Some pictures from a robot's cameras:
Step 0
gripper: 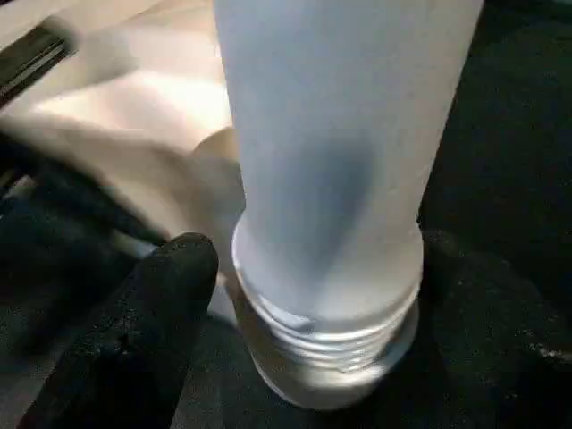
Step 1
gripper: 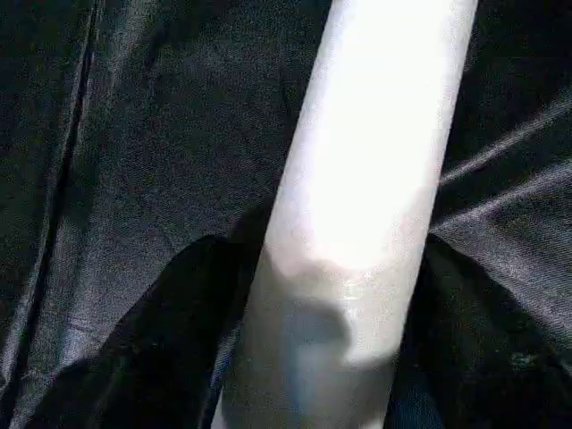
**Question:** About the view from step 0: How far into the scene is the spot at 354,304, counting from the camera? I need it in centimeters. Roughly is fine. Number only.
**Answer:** 8

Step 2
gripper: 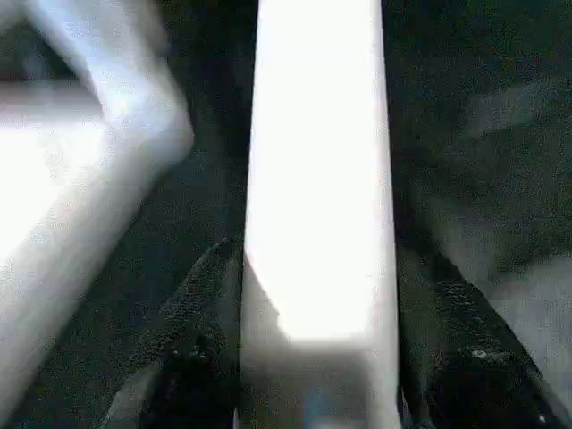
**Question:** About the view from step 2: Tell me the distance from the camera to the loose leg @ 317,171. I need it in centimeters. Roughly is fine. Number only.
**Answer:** 9

